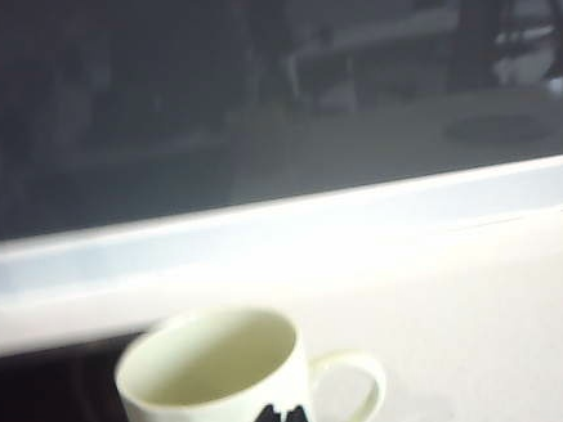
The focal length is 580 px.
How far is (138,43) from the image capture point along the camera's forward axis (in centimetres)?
56.2

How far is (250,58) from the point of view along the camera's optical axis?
22.44 inches

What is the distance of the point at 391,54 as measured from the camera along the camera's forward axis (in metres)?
0.57

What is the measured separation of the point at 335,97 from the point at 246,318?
1.100 feet

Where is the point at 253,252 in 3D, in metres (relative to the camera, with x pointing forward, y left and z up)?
(0.608, 0.029, -0.043)

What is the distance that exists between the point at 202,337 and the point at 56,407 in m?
0.19

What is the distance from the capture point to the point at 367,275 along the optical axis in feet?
1.75

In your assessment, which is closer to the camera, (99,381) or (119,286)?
(99,381)

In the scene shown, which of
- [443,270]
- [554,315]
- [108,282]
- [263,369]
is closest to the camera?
[263,369]

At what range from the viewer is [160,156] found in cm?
59.6

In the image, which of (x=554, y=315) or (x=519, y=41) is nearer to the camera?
(x=554, y=315)

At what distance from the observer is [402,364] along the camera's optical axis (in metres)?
0.40

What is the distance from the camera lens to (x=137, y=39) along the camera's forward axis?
56.1 centimetres

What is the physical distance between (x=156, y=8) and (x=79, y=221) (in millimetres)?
224

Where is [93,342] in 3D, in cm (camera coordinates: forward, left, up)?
(50.6, 15.4, -10.9)

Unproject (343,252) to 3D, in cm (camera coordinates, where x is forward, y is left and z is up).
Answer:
(59.4, -6.3, -4.3)

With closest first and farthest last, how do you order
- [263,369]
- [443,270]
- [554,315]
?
[263,369] → [554,315] → [443,270]

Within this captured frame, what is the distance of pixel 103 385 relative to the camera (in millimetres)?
445

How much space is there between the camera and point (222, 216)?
0.60m

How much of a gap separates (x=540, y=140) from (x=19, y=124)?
0.52m

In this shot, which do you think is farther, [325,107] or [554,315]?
[325,107]

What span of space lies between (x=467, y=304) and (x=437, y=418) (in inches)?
5.37

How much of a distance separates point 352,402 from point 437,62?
0.36 m
